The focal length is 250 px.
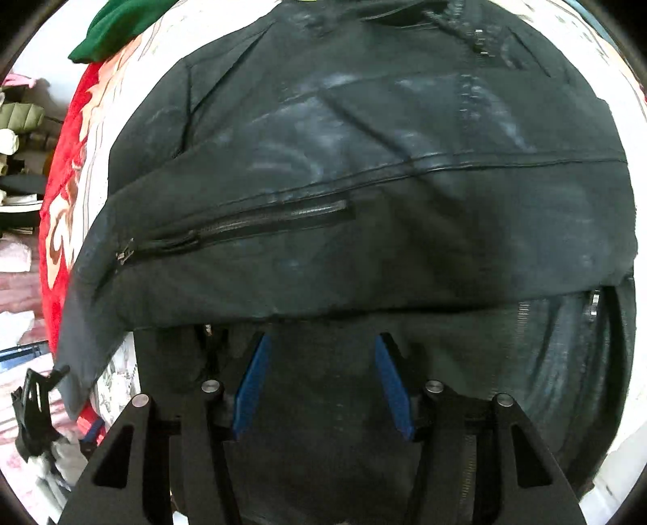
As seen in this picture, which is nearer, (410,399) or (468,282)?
(410,399)

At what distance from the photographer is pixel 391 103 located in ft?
0.422

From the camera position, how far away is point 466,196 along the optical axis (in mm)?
125

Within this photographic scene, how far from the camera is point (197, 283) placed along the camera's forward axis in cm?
16.4

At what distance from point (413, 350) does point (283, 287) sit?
0.292 ft

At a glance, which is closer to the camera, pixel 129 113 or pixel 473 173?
pixel 473 173

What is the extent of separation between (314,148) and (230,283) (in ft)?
0.338

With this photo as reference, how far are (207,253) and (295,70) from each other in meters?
0.151

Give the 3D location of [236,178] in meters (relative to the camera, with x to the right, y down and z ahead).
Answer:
(-0.052, -0.064, 0.150)

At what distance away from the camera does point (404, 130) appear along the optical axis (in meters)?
0.128

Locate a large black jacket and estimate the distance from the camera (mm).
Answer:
(364, 161), 137 mm

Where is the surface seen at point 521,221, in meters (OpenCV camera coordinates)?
(0.130, -0.035, 0.116)

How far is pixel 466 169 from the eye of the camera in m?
0.122

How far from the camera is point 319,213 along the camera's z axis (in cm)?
14.3

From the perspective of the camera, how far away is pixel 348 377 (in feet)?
0.492

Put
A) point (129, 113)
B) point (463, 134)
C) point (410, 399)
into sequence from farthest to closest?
point (129, 113), point (463, 134), point (410, 399)

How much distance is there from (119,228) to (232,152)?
0.436 ft

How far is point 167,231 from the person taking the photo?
0.536ft
